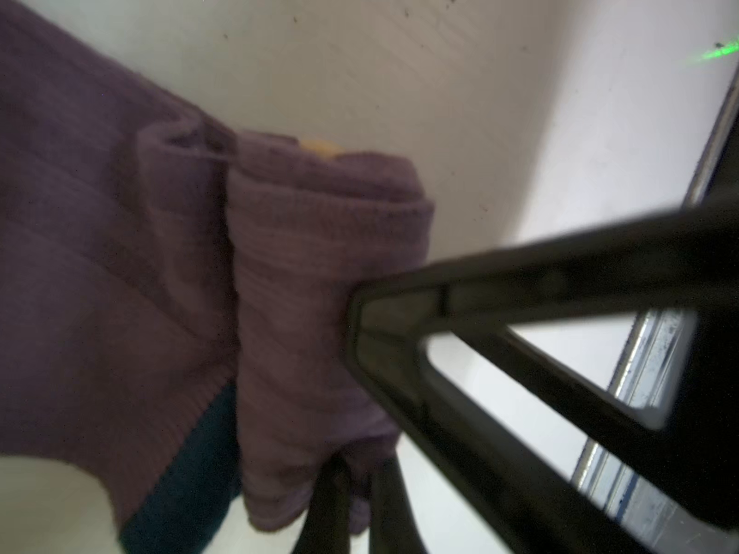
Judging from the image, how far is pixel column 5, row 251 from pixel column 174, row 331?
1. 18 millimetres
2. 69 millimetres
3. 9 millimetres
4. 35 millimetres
4. 35 millimetres
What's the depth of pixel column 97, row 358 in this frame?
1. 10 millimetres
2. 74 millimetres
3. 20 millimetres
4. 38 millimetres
2. 74 millimetres
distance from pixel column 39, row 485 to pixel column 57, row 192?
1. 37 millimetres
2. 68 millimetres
2. 68 millimetres
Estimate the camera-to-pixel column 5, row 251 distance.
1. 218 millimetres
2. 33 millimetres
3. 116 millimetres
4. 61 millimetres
4. 61 millimetres
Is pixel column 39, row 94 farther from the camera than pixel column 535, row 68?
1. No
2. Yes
1. No
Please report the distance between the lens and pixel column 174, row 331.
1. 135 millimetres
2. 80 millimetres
2. 80 millimetres
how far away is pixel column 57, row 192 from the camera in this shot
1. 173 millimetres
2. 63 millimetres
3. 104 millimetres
2. 63 millimetres
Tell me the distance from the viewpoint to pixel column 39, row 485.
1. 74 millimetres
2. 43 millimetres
1. 74 millimetres
